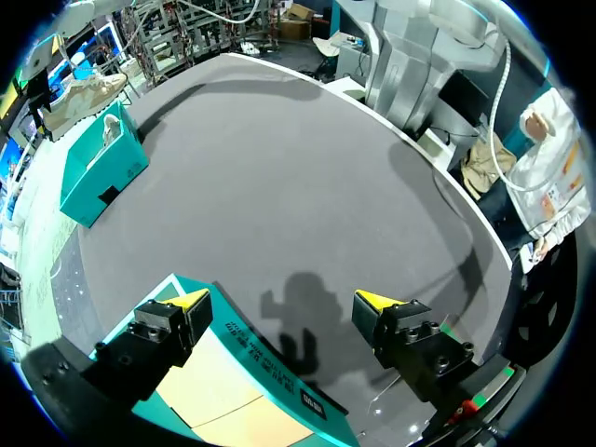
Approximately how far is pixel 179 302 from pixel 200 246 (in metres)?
0.300

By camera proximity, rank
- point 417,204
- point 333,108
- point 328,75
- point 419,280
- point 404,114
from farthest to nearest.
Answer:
point 328,75 > point 404,114 > point 333,108 > point 417,204 > point 419,280

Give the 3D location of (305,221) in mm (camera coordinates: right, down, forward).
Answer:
(28, -3, 379)

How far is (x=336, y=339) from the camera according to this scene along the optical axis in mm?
296

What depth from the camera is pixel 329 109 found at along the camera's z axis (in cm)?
51.6

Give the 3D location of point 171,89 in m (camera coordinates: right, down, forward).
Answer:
(-0.543, -0.603, 0.616)

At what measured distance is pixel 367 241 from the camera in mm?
363

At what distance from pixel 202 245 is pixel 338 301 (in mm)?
277

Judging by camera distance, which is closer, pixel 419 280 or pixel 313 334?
pixel 313 334

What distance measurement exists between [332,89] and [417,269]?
2.037 feet

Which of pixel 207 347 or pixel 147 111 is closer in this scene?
pixel 207 347

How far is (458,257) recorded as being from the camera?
346mm

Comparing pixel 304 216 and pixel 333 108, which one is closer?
pixel 304 216

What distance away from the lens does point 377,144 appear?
46.3 cm

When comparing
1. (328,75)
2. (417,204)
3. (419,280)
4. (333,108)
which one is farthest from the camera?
(328,75)

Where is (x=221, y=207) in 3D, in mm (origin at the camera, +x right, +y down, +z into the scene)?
(-145, -32, 389)

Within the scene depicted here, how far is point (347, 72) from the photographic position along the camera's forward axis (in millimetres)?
1027

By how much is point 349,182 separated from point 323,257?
0.577 feet

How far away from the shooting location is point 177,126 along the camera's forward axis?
49.9 cm

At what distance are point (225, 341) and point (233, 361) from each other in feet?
0.090

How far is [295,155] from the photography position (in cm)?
44.1

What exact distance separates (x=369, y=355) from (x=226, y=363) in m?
0.257

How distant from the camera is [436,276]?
333 mm
